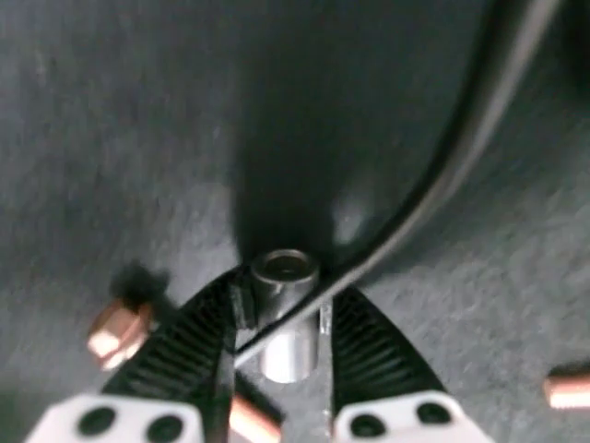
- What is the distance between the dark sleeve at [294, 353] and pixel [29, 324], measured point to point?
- 9.5 centimetres
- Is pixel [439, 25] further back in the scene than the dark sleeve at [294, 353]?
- no
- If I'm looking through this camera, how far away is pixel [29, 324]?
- 14.2 centimetres
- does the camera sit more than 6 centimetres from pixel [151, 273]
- yes
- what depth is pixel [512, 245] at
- 11.4 centimetres
